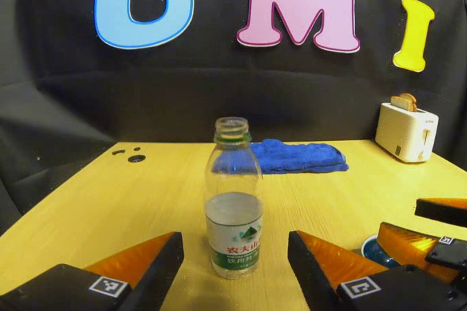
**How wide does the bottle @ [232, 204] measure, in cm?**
5.0 centimeters

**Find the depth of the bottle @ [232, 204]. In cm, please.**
18.4 centimeters

